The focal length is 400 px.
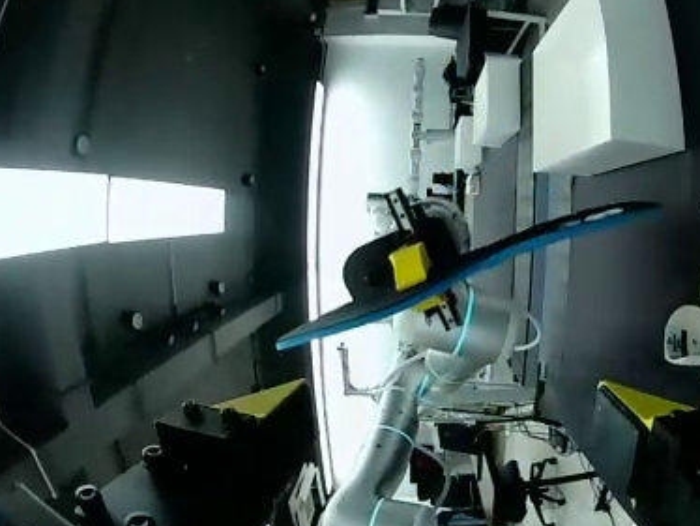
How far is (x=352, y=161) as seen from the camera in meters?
4.981

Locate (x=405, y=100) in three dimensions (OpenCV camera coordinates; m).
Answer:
(0.634, -2.084, 4.715)

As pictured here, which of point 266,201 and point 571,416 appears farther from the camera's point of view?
point 266,201

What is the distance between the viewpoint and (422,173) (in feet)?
14.264

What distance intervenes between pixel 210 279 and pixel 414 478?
3586mm

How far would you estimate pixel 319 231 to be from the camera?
17.018 feet

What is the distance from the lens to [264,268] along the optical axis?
17.499 feet

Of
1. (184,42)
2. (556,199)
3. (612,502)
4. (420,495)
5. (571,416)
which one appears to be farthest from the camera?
(420,495)

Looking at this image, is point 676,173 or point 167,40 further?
point 167,40

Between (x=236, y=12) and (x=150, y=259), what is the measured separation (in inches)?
112.52

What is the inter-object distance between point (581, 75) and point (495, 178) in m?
1.422

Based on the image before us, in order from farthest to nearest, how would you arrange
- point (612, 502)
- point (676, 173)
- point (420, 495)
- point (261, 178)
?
point (261, 178) > point (420, 495) > point (612, 502) > point (676, 173)

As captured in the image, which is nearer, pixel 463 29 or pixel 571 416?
pixel 571 416

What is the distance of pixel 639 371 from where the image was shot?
1.778ft

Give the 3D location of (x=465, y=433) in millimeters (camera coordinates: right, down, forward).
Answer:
(676, 1094, 2259)

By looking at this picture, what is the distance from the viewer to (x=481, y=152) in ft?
7.455

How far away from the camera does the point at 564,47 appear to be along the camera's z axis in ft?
1.860

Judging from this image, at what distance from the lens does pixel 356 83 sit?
485.9cm

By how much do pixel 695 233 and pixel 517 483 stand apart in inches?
116.19

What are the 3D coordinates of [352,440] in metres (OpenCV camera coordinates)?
(-0.078, 2.610, 5.430)

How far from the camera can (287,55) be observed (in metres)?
4.870

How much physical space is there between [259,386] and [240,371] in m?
0.671

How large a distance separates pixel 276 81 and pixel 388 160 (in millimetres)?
1943
